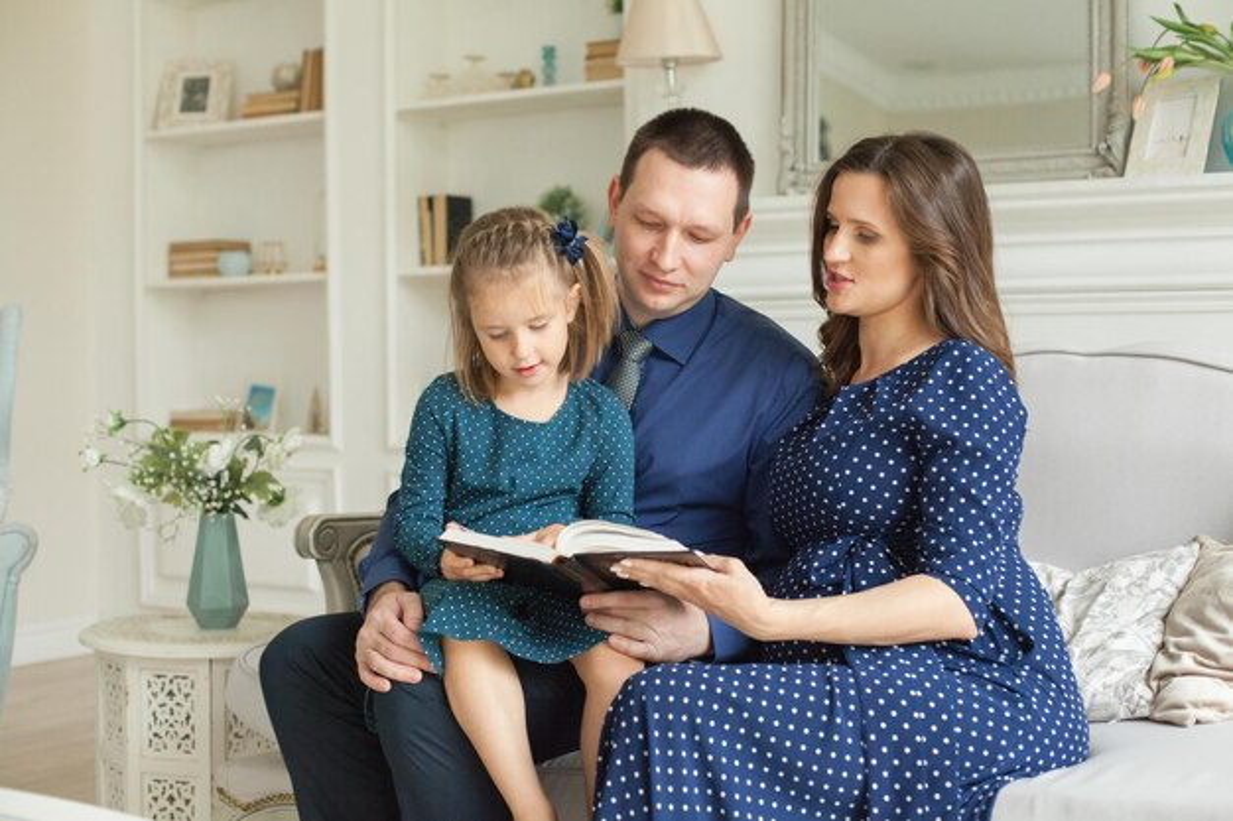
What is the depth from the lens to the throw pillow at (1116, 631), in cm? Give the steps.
Edge pixels: (1115, 560), (1115, 721)
Actual size across the line of sight ≈ 22.9 cm
Size in the image = 721 - 560 = 161 px
Focal length ≈ 1590 px
Depth = focal length · actual size / size in the image = 1590 · 22.9 / 161 = 226.2 cm
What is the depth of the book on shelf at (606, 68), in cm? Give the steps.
Edge pixels: (584, 72), (622, 69)
Actual size across the line of sight ≈ 11.8 cm
Size in the image = √((622 - 584)² + (72 - 69)²) = 38 px
Depth = focal length · actual size / size in the image = 1590 · 11.8 / 38 = 493.7 cm
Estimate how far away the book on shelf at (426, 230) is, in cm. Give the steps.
Edge pixels: (425, 194), (428, 266)
Actual size across the line of sight ≈ 22.8 cm
Size in the image = √((428 - 425)² + (266 - 194)²) = 72 px
Depth = focal length · actual size / size in the image = 1590 · 22.8 / 72 = 503.5 cm
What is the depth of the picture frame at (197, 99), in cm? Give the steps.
Edge pixels: (156, 95), (231, 95)
Actual size across the line of sight ≈ 26.5 cm
Size in the image = 231 - 156 = 75 px
Depth = focal length · actual size / size in the image = 1590 · 26.5 / 75 = 561.8 cm
